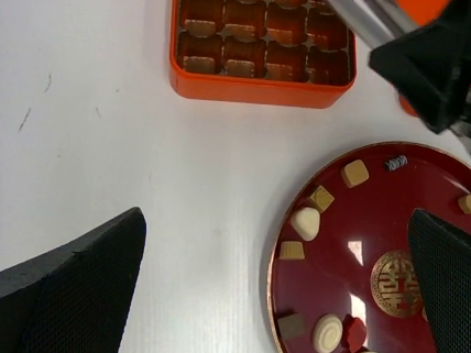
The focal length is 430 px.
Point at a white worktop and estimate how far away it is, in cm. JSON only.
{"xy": [66, 67], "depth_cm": 42.2}
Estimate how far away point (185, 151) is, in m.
0.435
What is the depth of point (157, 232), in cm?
41.3
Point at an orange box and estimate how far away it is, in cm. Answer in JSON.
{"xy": [253, 92], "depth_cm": 43.0}
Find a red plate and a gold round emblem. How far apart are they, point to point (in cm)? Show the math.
Red plate: pixel (417, 192), depth ~ 48.5 cm
Gold round emblem: pixel (397, 283), depth ~ 45.8 cm
Difference across the image ~ 9.9 cm
Depth difference = 48.5 - 45.8 = 2.7 cm
Distance = sqrt(difference across the image**2 + depth difference**2) = sqrt(9.9**2 + 2.7**2) = 10.3 cm
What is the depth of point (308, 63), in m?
0.469
